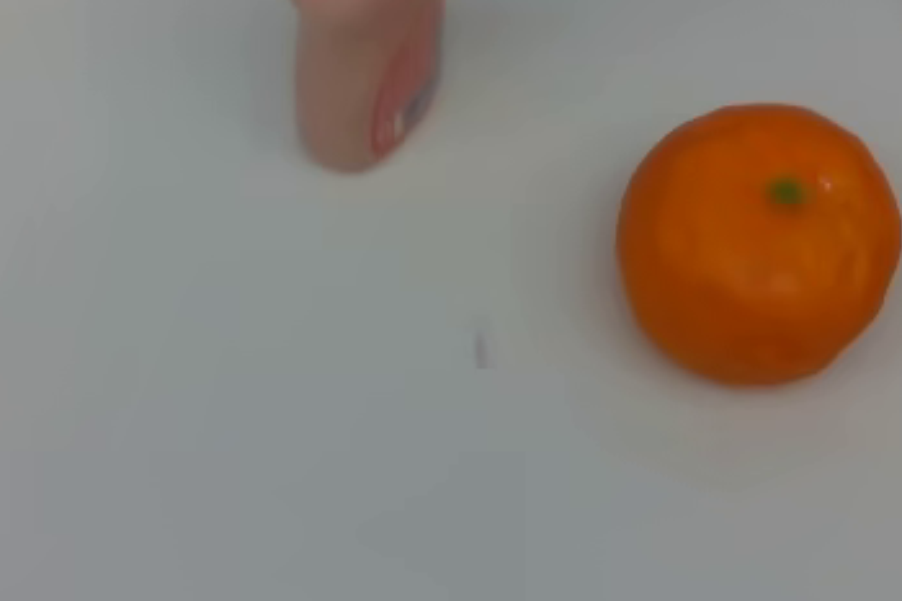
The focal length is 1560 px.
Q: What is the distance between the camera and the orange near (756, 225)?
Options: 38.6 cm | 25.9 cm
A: 38.6 cm
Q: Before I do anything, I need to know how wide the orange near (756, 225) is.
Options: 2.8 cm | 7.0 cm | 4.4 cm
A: 7.0 cm
